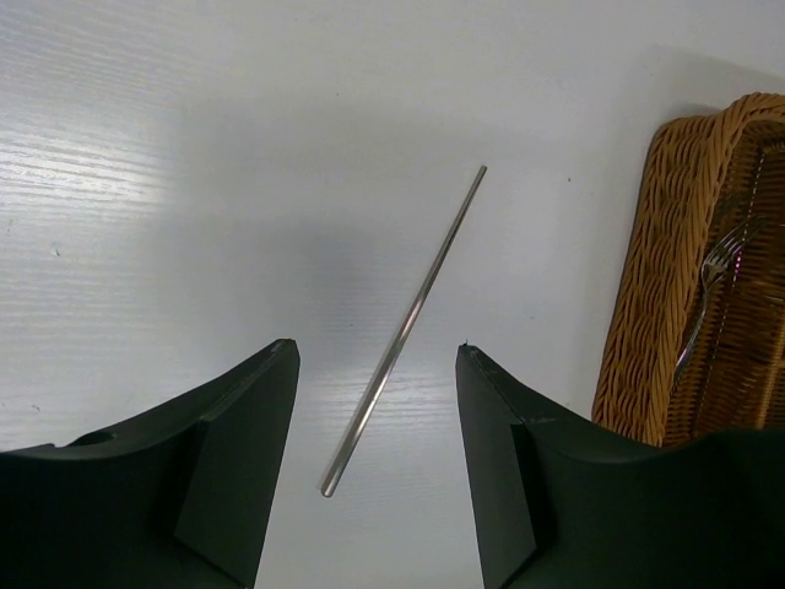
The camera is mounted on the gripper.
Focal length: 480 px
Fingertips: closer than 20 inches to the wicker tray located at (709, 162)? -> yep
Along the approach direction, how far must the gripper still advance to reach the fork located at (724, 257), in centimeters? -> 19.5 centimeters
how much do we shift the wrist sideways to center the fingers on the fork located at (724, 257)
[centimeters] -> 27.6 centimeters to the right
